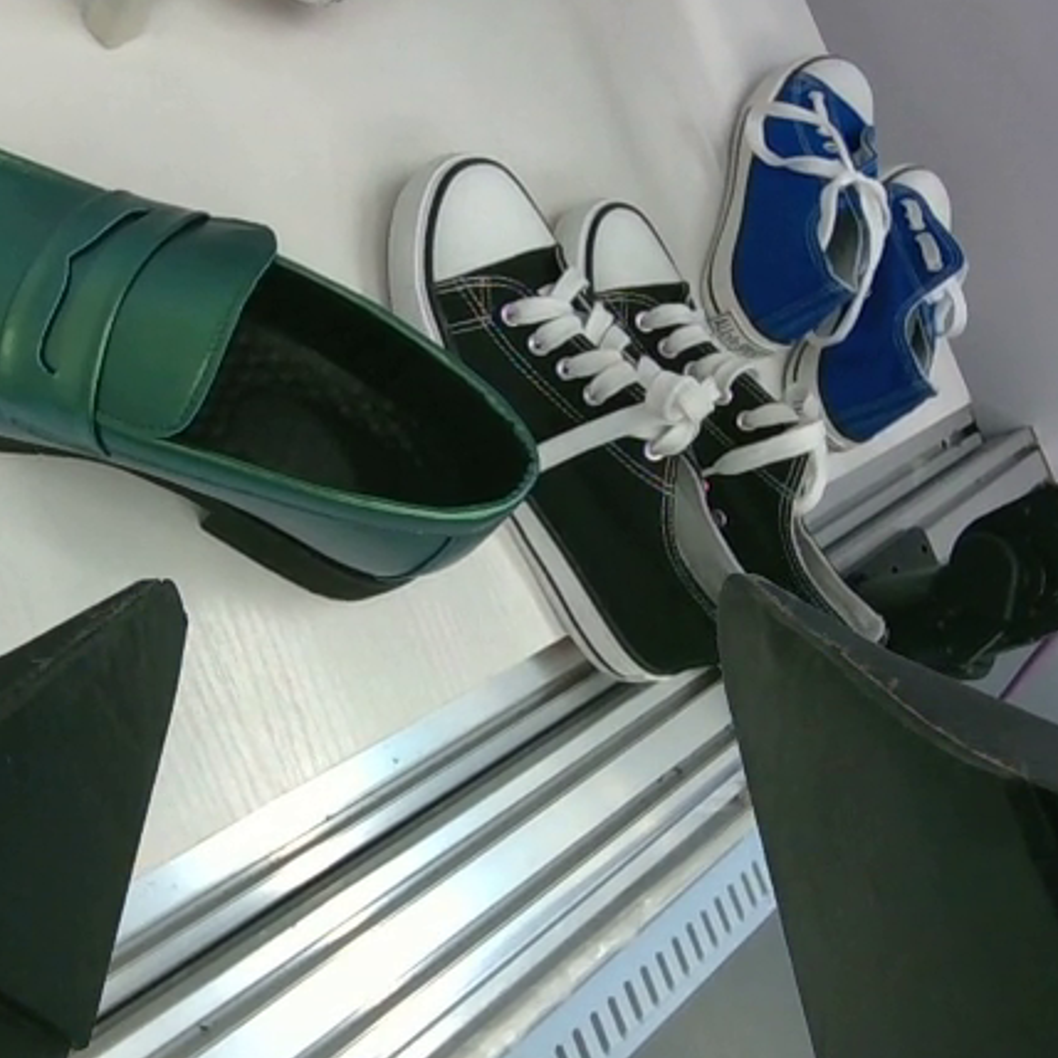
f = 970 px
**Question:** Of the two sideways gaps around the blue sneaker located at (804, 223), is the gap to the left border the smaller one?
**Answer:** No.

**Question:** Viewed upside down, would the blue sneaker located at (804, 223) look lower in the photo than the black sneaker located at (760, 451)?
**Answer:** Yes.

